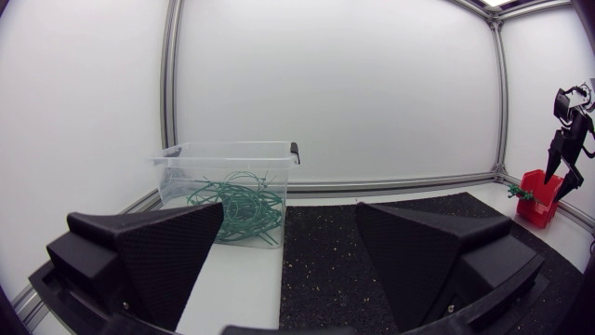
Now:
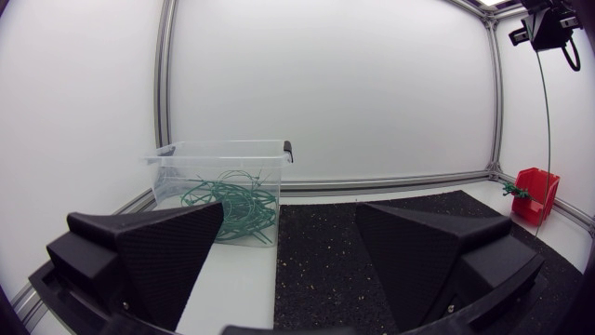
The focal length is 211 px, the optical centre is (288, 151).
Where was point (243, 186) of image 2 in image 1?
[249, 187]
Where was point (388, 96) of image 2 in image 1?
[394, 98]
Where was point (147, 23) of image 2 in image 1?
[153, 25]
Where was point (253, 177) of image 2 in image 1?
[259, 178]
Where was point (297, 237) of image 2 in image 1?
[302, 239]
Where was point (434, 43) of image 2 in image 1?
[439, 44]
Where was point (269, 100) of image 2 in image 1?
[275, 102]
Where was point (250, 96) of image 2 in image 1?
[256, 97]
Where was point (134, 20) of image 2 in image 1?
[140, 22]
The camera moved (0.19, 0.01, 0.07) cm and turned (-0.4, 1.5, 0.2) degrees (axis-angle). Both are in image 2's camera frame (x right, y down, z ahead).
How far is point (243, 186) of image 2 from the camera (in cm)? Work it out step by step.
Same point in image 1: (249, 187)
Lens distortion: small
Without the rotation = (249, 187) rotated by (0.4, -1.5, -0.2) degrees = (243, 186)
Disparity in x = 243 - 243 = 0 px, too small to triangulate
Depth by eye: about 32.6 cm
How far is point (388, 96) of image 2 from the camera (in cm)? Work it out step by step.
Same point in image 1: (394, 98)
Lens distortion: too large to triangulate
Depth by eye: about 59.4 cm
